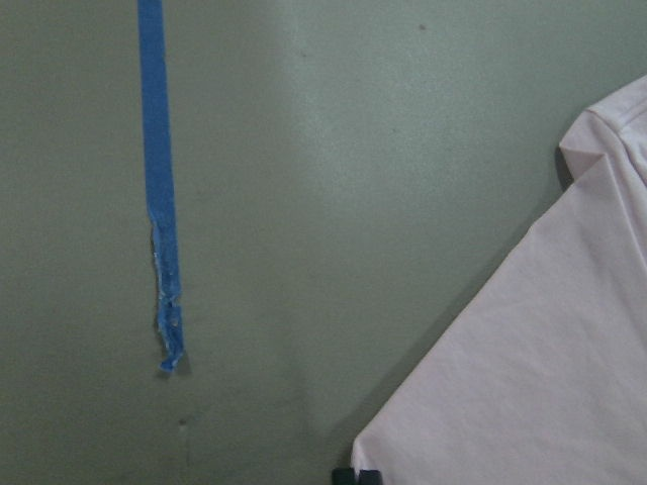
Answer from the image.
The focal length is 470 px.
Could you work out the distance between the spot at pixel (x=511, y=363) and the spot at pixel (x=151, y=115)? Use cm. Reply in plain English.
Estimated: 16.9 cm.
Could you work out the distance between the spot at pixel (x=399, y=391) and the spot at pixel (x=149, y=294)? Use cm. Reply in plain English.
Estimated: 9.6 cm.
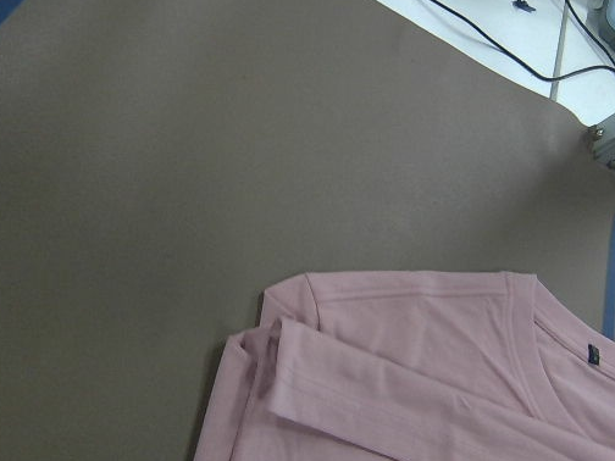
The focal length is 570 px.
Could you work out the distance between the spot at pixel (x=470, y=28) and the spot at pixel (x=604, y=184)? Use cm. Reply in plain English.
Estimated: 25.0 cm.
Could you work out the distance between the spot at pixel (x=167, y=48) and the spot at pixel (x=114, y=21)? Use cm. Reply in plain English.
Estimated: 3.1 cm.
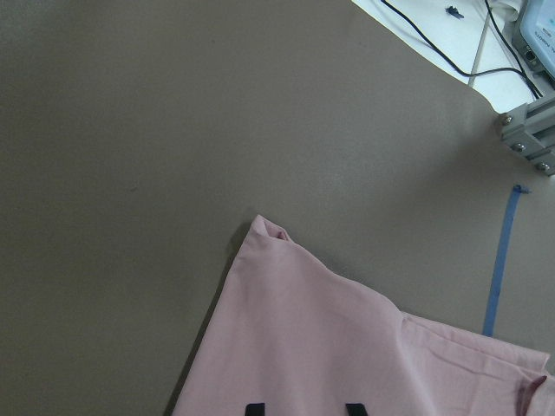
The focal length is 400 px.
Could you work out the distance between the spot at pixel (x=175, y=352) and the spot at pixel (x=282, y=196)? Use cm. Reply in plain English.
Estimated: 11.3 cm.
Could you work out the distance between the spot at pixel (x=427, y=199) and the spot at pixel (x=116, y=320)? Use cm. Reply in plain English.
Estimated: 23.4 cm.
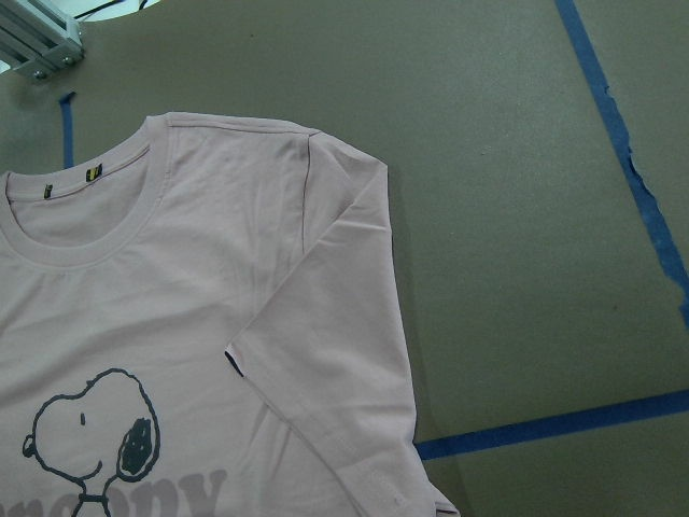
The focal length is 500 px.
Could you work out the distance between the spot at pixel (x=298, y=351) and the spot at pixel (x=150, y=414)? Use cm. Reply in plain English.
Estimated: 11.8 cm.
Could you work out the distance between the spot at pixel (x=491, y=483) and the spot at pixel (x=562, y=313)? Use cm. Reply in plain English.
Estimated: 9.9 cm.
